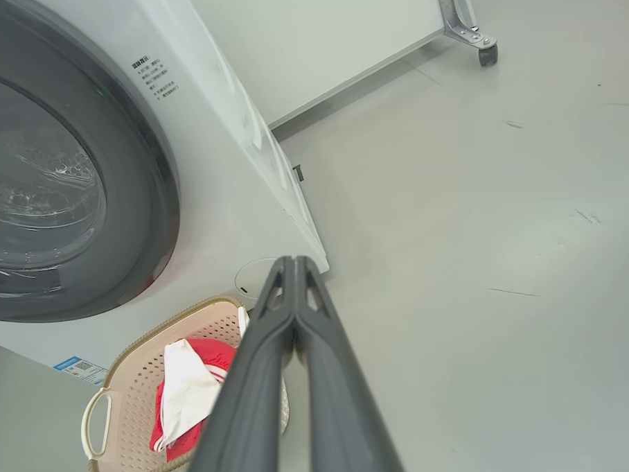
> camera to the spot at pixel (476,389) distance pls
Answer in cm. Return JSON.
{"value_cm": 43.3}
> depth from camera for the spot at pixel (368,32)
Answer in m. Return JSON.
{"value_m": 0.867}
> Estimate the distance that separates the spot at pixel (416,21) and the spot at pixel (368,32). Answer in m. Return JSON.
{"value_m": 0.120}
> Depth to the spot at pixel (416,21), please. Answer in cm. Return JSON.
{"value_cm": 86.6}
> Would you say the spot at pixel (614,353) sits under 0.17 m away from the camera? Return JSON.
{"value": false}
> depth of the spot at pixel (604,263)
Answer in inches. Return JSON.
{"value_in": 18.4}
